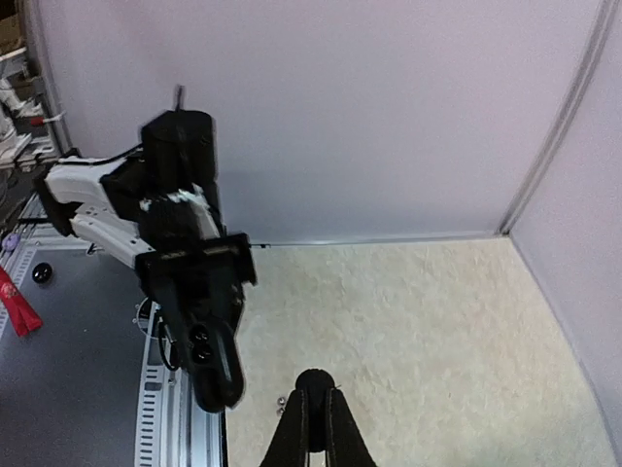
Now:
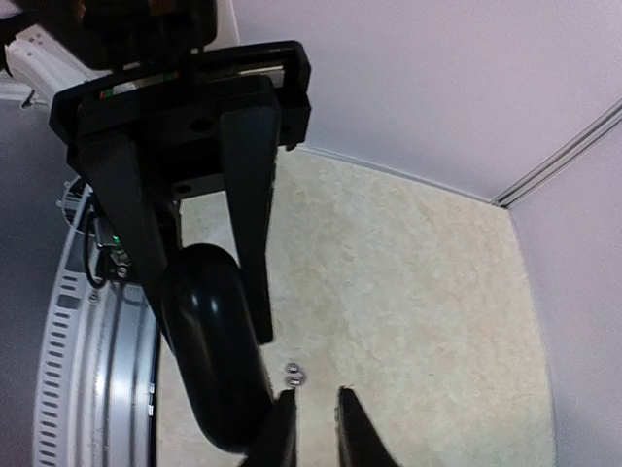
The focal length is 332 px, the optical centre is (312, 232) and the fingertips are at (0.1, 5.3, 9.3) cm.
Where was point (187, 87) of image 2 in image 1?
[195, 258]
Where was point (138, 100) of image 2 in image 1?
[174, 263]
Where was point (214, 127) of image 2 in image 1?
[206, 276]
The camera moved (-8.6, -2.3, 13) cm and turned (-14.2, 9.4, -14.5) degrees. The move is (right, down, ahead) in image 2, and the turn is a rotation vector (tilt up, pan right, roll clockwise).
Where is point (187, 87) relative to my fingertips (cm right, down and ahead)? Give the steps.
In image 1: (195, 258)
Lens distortion: large, but it mostly cancels out here
Without the rotation = (195, 258) rotated by (14.2, -9.4, 14.5) degrees = (134, 134)
Shift in x = 134 − 187 = -53 px
Pixels from centre = 134 − 312 = -178 px
Depth = (focal length × move right − pixels from centre × move ahead) / shift = (332 × (-8.6) − (-178) × 13) / (-53) = (-2855.2 − (-2314)) / (-53) = -541.2 / (-53) = 10.2 cm
Right of the camera ≈ -4.3 cm
Down from the camera ≈ -5.0 cm
Offset = (right, down, depth) − fingertips = (-4.3, -5.0, 10.2) − (0.1, 5.3, 9.3) = (-4.4, -10.3, 0.9) cm
Between the fingers? no
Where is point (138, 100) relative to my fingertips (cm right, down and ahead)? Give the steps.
In image 1: (174, 263)
Lens distortion: too large to triangulate
Depth by eye ≈ 9.2 cm
Right of the camera ≈ -5.7 cm
Down from the camera ≈ -4.3 cm
Offset = (right, down, depth) − fingertips = (-5.7, -4.3, 9.2) − (0.1, 5.3, 9.3) = (-5.8, -9.6, -0.1) cm
Between the fingers? no
